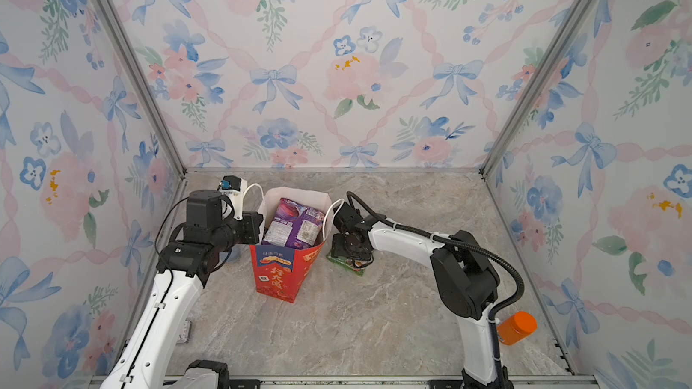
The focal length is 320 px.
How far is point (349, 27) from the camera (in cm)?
87.8
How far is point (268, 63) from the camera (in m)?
0.95
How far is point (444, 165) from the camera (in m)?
1.26
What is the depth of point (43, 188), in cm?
61.7
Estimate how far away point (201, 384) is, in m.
0.59
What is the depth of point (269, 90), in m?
1.02
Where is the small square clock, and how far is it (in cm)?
(184, 335), 82.0 cm
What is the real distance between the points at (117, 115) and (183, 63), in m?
0.24
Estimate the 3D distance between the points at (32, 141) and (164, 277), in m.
0.39
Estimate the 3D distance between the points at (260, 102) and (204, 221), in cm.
60.9
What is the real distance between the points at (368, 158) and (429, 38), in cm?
45.7
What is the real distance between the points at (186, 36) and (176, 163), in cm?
47.5
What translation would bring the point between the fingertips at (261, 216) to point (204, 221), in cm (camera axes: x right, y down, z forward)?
-6.4, 0.1, -21.6
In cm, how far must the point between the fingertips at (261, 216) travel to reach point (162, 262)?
29.3
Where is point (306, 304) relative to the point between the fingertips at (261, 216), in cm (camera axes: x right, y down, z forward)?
10.5, 25.4, 13.0
